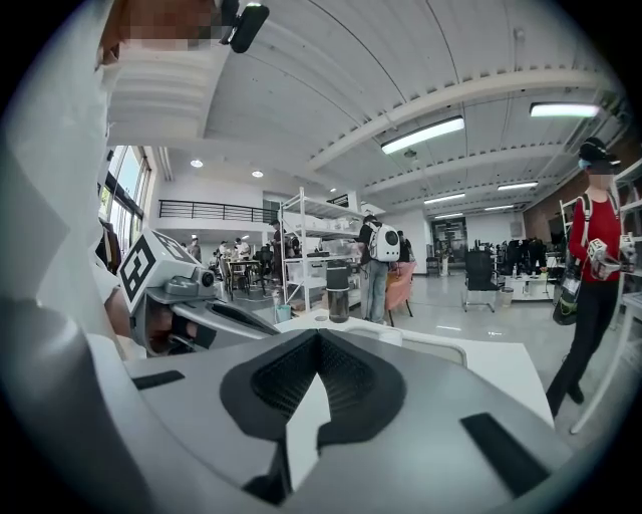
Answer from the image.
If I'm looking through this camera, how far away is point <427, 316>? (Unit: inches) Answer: 80.0
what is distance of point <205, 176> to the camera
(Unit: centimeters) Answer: 589.4
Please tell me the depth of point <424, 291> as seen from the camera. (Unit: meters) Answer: 3.356
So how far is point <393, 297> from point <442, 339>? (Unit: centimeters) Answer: 180.3
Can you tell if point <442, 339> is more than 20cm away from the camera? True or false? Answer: True
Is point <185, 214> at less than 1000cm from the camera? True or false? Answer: True
